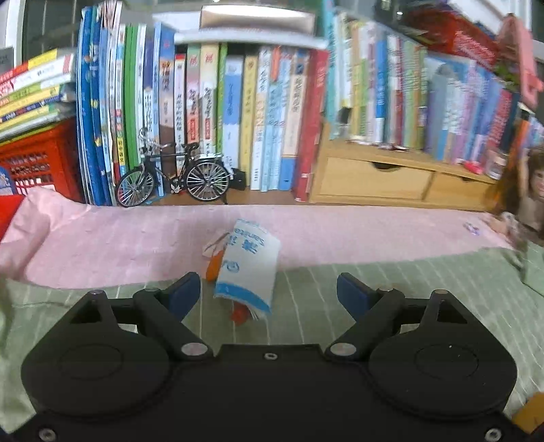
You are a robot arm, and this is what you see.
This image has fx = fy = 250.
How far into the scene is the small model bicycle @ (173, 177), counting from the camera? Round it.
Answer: 14 inches.
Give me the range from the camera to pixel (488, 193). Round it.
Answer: 18 inches.
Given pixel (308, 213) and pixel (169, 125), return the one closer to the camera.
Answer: Pixel (169, 125).
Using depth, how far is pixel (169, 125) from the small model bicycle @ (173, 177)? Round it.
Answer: 3 inches.
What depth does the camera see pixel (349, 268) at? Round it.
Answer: 11 inches.
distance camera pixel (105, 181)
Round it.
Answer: 12 inches.
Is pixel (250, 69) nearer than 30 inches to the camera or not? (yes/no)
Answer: Yes.
